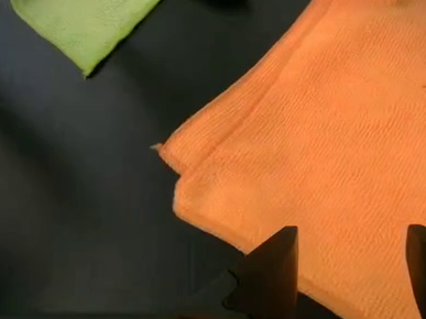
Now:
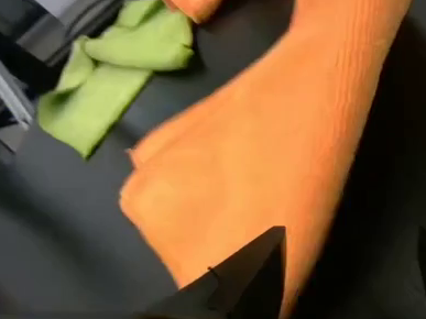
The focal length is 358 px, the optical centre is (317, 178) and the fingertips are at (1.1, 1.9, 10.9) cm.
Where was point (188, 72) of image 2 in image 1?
[229, 2]
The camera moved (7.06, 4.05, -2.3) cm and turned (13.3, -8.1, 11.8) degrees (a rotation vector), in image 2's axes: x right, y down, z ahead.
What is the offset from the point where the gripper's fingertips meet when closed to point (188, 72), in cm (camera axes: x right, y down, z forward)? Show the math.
Same point in image 1: (229, 2)
Lens distortion: small
Corrected for the turn = (229, 2) rotated by (-13.3, 8.1, -11.8) degrees = (263, 113)
Parallax in x = 263 - 188 = 75 px
Pixels from centre = 263 - 317 = -54 px
Depth = (focal length · move right - pixels from centre · move ahead) / parallax = (358 · 7.06 - (-54) · (-2.3)) / 75 = (2527.48 - 124.2) / 75 = 2403.28 / 75 = 32.0 cm
Right of the camera ≈ -11.6 cm
Down from the camera ≈ -9.7 cm
Offset = (right, down, depth) - fingertips = (-11.6, -9.7, 32.0) - (1.1, 1.9, 10.9) = (-12.7, -11.6, 21.1) cm
Between the fingers? no
